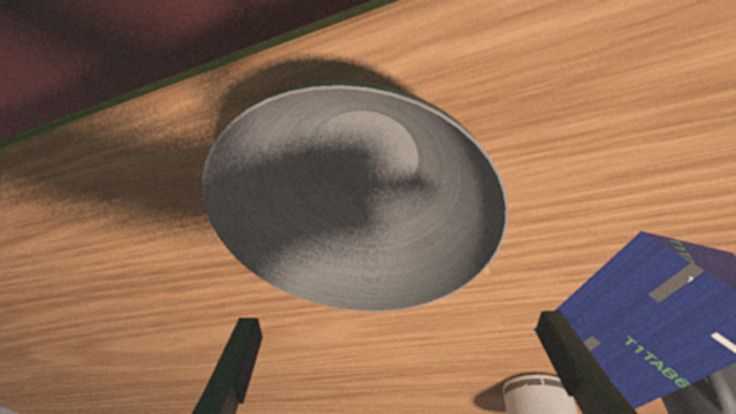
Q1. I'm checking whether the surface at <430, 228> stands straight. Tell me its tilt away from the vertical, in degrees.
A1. 38

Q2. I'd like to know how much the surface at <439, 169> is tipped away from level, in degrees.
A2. 48

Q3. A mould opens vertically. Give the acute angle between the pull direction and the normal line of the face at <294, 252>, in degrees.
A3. 60

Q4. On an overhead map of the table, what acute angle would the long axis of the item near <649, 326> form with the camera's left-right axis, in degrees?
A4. 78

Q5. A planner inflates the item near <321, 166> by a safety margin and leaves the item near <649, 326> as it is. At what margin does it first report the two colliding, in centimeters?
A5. 14.4

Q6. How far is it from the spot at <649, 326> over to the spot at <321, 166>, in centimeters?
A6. 27.7

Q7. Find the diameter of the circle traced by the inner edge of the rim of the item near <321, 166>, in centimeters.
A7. 15.0

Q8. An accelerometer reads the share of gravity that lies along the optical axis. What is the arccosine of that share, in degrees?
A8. 42

